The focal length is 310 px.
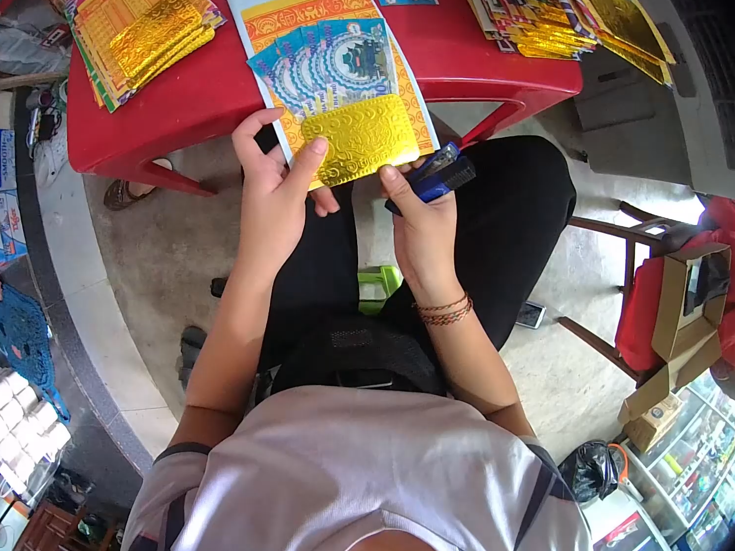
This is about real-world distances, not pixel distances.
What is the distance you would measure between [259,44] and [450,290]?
300 mm

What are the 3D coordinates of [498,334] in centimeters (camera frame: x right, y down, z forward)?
(17.6, 7.6, 37.3)

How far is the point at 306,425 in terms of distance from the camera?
0.199 m

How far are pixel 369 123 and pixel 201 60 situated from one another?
0.176m

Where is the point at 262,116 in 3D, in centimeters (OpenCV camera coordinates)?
(-8.5, -13.6, 22.1)

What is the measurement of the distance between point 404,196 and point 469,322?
0.468 ft

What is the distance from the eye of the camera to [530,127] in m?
0.737

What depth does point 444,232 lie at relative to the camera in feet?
0.894

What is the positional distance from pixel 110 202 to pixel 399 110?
2.750ft

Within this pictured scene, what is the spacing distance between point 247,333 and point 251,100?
0.217 metres

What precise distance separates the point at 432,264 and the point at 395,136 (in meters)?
0.121

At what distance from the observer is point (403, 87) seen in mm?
235

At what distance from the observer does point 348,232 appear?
379 mm

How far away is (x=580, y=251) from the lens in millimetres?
868

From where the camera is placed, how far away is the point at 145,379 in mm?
800

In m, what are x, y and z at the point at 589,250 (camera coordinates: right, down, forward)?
(0.805, -0.092, 0.875)

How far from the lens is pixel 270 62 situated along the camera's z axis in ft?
0.693

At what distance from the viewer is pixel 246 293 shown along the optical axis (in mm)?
243
